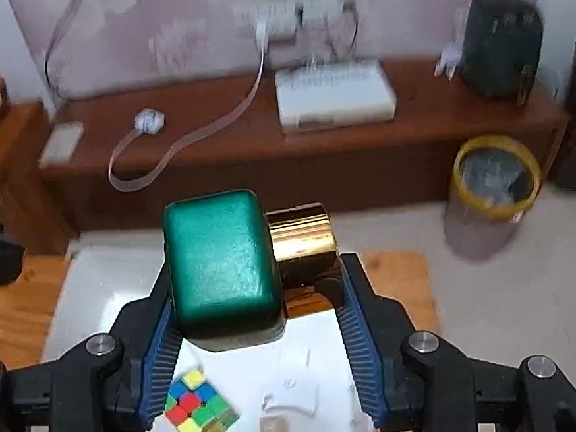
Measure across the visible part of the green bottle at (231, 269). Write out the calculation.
Actual size ≈ 2.5 cm
Edges: (171, 279), (275, 262)
Apparent size = sqrt((275 - 171)^2 + (279 - 262)^2) = 105 px
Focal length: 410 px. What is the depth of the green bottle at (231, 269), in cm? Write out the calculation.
Depth = focal length * actual size / apparent size = 410 * 2.5 / 105 = 9.8 cm
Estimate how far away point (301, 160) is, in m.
1.089
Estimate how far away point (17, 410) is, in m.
0.058
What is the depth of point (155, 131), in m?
1.160
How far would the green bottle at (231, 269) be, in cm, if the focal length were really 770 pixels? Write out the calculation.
Depth = focal length * actual size / apparent size = 770 * 2.5 / 105 = 18.3 cm
